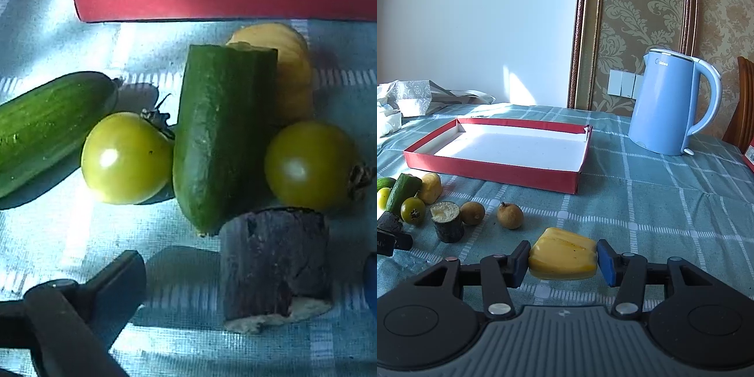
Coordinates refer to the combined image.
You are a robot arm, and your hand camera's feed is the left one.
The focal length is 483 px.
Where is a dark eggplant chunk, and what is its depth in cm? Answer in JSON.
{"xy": [277, 272], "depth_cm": 13.2}
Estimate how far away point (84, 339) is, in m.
0.075
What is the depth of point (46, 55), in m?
0.235
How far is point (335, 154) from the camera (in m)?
0.162
